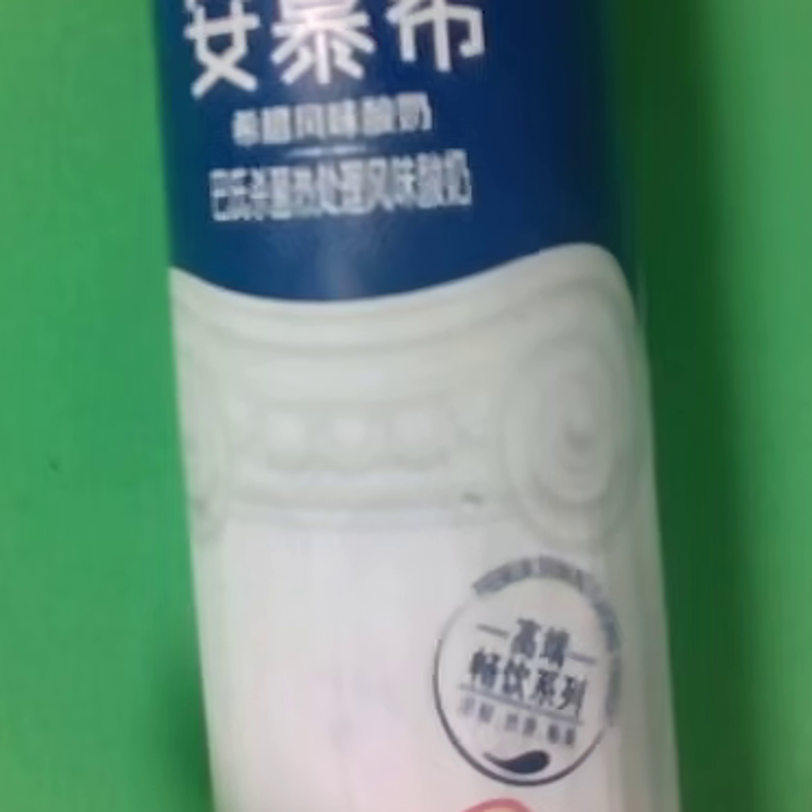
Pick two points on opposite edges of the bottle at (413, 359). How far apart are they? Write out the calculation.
Physical size ≈ 4.5 cm
Endpoints: (180, 379), (639, 341)
Size in pixels = √((639 - 180)² + (379 - 341)²) = 461 px
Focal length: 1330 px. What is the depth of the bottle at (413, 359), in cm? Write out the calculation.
Depth = focal length × physical size / size in pixels = 1330 × 4.5 / 461 = 13.0 cm
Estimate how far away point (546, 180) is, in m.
0.119
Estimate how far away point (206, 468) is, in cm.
13.3
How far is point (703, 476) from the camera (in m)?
0.165
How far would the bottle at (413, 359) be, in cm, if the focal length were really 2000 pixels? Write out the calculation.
Depth = focal length × physical size / size in pixels = 2000 × 4.5 / 461 = 19.5 cm
